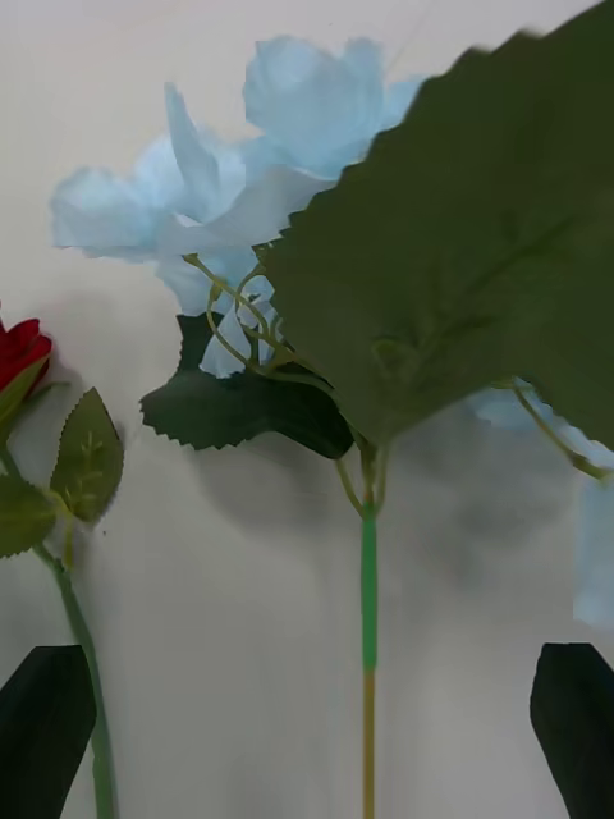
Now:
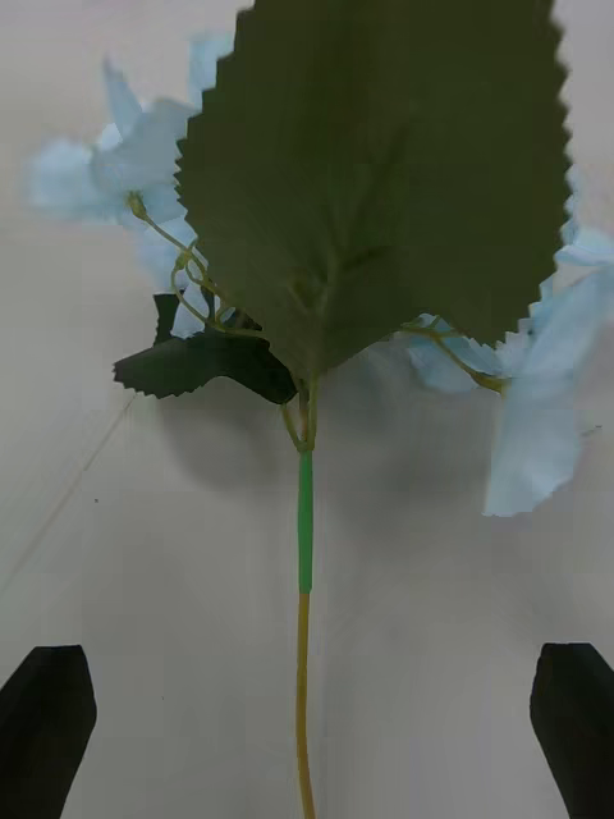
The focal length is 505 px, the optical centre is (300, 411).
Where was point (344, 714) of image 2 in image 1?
[374, 783]
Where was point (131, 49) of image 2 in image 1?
[146, 21]
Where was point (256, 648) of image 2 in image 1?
[282, 704]
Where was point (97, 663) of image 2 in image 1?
[117, 702]
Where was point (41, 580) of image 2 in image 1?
[57, 610]
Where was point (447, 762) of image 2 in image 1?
out of view
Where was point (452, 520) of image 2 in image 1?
[494, 589]
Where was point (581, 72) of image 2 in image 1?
out of view
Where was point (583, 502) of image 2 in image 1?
out of view
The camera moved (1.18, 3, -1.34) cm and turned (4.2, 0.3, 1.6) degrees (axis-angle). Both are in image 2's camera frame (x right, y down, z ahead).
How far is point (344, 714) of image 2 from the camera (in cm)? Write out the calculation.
In image 1: (374, 783)
Lens distortion: too large to triangulate
Depth ≈ 16.2 cm
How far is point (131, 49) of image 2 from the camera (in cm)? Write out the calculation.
In image 1: (146, 21)
Lens distortion: too large to triangulate
Depth ≈ 33.3 cm
